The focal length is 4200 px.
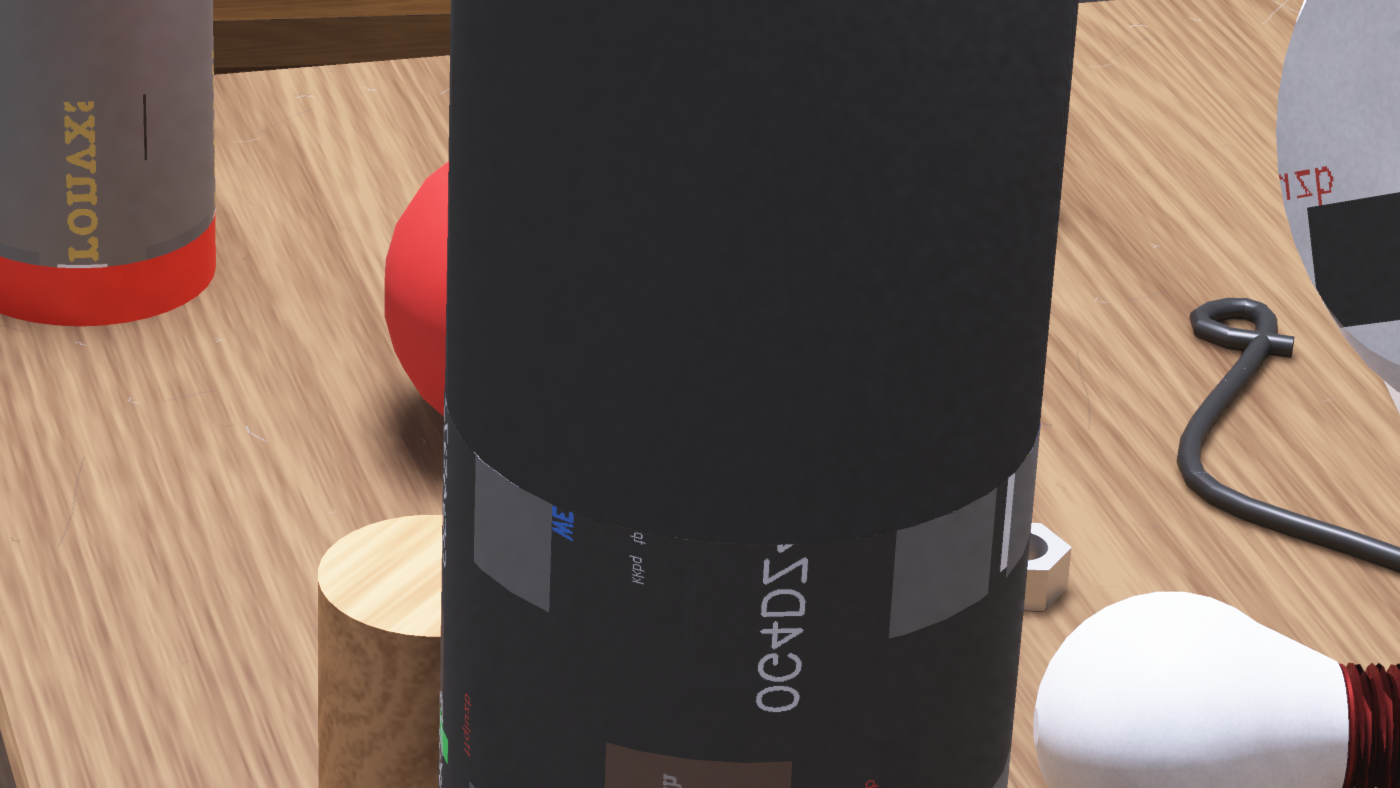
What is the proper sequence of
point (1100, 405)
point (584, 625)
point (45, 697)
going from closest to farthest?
point (584, 625) < point (45, 697) < point (1100, 405)

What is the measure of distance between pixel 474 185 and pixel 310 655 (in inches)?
10.87

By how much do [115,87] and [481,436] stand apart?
0.361 meters

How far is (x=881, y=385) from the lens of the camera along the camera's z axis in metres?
0.575

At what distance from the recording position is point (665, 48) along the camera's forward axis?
549 mm

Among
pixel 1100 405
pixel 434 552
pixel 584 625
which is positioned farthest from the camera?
pixel 1100 405

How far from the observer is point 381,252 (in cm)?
100.4

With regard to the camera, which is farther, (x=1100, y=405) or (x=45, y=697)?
(x=1100, y=405)

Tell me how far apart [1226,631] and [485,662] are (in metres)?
0.202

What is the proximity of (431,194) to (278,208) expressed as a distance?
13.1cm

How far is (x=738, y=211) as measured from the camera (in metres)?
0.558

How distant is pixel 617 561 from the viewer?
0.588 meters

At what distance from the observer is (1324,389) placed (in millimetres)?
962

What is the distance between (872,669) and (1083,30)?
566 mm

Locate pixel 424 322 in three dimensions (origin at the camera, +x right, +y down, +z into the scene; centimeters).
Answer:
(-5.8, -1.5, 89.1)

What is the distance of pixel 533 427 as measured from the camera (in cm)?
58.7

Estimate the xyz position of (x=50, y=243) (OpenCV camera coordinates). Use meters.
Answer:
(-0.147, -0.034, 0.954)

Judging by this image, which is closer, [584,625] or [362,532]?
[584,625]

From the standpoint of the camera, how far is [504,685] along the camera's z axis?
0.611 metres

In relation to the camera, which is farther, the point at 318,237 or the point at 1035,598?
the point at 318,237

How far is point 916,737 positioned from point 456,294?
0.092 meters

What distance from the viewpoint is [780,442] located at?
1.886 ft

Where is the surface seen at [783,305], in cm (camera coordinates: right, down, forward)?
(1.1, -1.2, 56.5)
